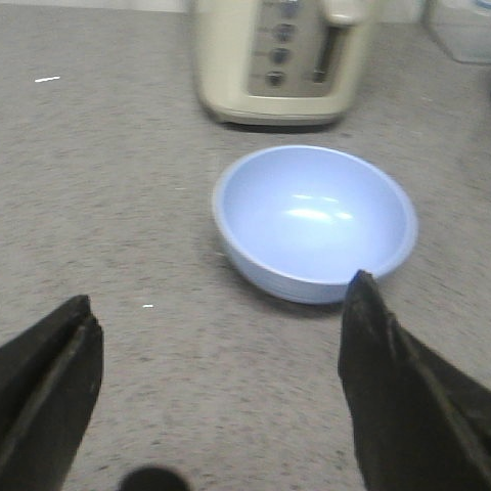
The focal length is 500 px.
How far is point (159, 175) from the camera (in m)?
0.43
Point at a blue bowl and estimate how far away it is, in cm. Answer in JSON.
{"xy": [308, 215], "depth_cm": 39.4}
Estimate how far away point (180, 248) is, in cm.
37.7
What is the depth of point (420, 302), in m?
0.36
